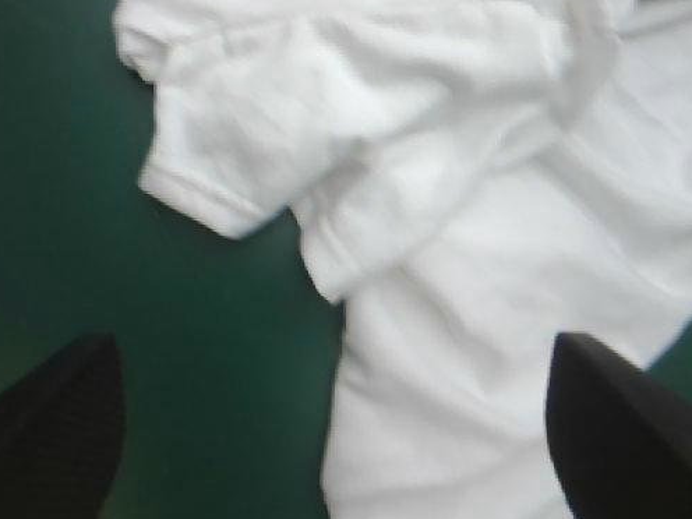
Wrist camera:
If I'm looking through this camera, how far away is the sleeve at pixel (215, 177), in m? 0.295
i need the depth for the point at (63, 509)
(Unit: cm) 10.0
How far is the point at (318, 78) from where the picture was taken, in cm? 31.2
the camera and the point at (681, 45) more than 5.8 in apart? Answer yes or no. yes
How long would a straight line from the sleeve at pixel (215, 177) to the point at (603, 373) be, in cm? 22.0
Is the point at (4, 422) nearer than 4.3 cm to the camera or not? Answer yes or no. no
